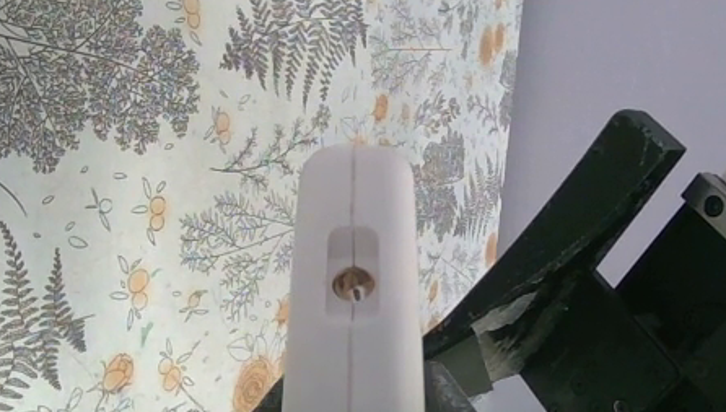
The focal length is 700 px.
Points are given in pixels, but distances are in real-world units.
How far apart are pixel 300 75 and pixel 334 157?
34.0cm

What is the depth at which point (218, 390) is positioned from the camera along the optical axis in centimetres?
39.3

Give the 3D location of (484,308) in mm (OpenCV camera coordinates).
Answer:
(32, 27, 183)

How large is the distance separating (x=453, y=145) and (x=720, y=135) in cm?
30.4

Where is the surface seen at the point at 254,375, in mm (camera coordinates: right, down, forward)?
(-66, 104, 422)

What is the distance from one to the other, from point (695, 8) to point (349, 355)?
785mm

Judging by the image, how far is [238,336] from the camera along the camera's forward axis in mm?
404

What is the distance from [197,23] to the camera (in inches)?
13.66

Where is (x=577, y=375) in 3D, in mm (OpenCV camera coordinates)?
(69, 55, 220)

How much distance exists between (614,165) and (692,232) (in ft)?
0.12

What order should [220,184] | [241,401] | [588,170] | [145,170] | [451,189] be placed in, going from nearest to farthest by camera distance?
[588,170] → [145,170] → [220,184] → [241,401] → [451,189]

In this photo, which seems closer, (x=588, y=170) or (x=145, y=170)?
(x=588, y=170)

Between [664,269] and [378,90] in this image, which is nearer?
[664,269]

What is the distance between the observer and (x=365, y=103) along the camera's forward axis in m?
0.51

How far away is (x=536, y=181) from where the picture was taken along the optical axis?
2.763 ft

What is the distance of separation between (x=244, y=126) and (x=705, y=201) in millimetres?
254

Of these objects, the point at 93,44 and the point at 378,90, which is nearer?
the point at 93,44

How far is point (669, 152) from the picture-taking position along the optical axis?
19.1 centimetres

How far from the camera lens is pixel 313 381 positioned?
0.264 ft

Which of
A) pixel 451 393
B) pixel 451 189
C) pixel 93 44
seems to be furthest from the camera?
pixel 451 189

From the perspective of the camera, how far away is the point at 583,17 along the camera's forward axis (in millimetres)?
803

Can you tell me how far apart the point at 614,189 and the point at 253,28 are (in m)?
0.25

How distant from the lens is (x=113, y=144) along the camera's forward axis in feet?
1.01
